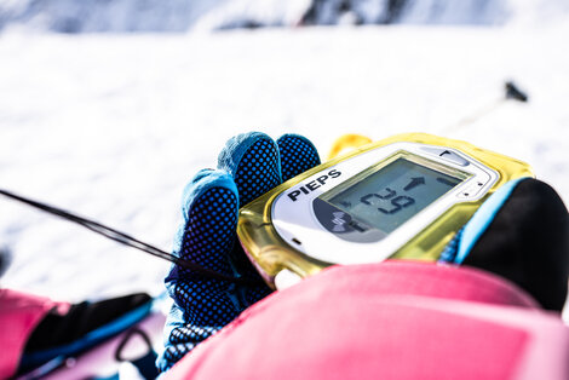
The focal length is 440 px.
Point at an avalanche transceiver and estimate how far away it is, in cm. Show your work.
Location: (371, 206)
Endpoints: (242, 245), (528, 165)
Size in the image = √((528 − 242)² + (245 − 165)²) = 297 px
True size ≈ 11.2 cm
Distance from the camera = focal length × true size / size in the image = 440 × 11.2 / 297 = 16.6 cm
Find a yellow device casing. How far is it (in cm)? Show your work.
Location: (412, 249)
Endpoints: (242, 245), (530, 170)
Size in the image = √((530 − 242)² + (245 − 170)²) = 298 px
True size ≈ 10.3 cm
Distance from the camera = focal length × true size / size in the image = 440 × 10.3 / 298 = 15.2 cm
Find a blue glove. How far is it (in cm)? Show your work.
Location: (219, 236)
Endpoints: (166, 369), (265, 134)
Size in the image = √((265 − 166)² + (369 − 134)²) = 255 px
True size ≈ 9.1 cm
Distance from the camera = focal length × true size / size in the image = 440 × 9.1 / 255 = 15.7 cm
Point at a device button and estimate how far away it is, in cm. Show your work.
Location: (446, 155)
Endpoints: (423, 147), (469, 162)
Size in the image = √((469 − 423)² + (162 − 147)²) = 48 px
True size ≈ 2.1 cm
Distance from the camera = focal length × true size / size in the image = 440 × 2.1 / 48 = 19.2 cm
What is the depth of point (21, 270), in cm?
25.7
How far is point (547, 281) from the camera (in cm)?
11.8
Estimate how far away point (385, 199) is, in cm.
17.1
